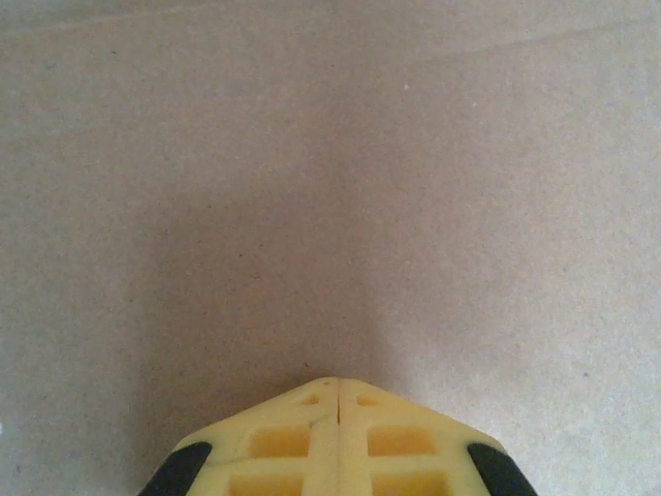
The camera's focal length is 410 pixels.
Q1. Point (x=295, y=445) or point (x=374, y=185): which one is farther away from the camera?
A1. Looks like point (x=374, y=185).

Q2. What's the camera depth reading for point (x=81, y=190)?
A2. Its depth is about 80 millimeters.

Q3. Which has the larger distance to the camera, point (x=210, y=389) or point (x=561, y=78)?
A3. The farther one is point (x=561, y=78).

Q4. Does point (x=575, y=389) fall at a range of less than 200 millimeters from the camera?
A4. Yes

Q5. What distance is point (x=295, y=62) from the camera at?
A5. It's 91 millimeters away.

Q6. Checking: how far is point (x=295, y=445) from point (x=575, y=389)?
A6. Close to 91 millimeters.

